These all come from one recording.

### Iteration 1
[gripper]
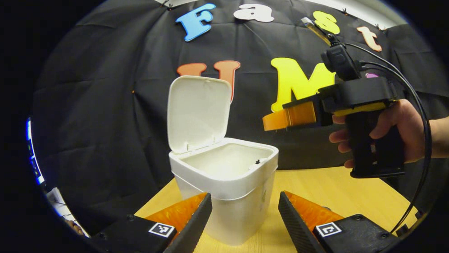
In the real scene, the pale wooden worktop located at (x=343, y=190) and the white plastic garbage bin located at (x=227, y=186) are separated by 57.8 cm, point to point.
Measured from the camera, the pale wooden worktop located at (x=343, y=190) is 39.6 cm away.

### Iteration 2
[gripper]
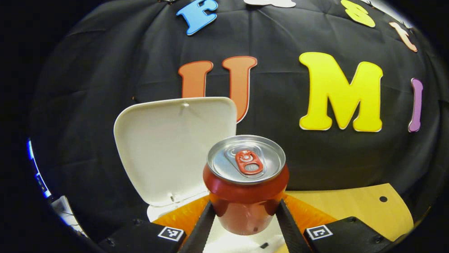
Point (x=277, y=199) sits 8.5 cm from the camera.
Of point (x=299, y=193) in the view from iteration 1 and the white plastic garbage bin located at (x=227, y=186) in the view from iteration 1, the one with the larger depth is point (x=299, y=193) in the view from iteration 1.
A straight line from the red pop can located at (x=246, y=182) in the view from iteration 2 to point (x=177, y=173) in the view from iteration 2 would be 16.1 cm long.
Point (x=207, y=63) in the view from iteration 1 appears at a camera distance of 64.0 cm.
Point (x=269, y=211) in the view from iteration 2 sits 9.1 cm from the camera.
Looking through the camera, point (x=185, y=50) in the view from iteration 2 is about 52.0 cm away.
